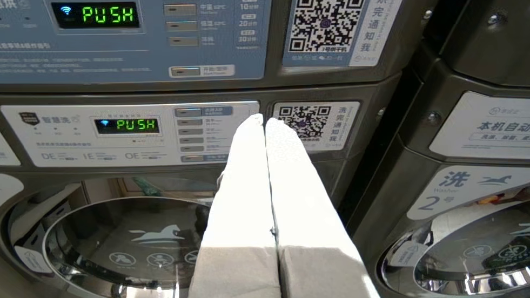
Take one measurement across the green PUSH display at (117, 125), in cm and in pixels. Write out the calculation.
Real size ≈ 7.1 cm
Edge pixels: (95, 126), (159, 125)
Apparent size = sqrt((159 - 95)^2 + (126 - 125)^2) = 64 px
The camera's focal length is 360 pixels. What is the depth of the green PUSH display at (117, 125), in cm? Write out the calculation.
Distance = focal length * real size / apparent size = 360 * 7.1 / 64 = 39.9 cm
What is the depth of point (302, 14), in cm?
31.9
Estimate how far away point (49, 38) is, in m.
0.316
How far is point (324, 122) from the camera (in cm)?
43.6
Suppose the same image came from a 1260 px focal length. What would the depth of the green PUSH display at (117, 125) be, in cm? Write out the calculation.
Distance = focal length * real size / apparent size = 1260 * 7.1 / 64 = 139.8 cm
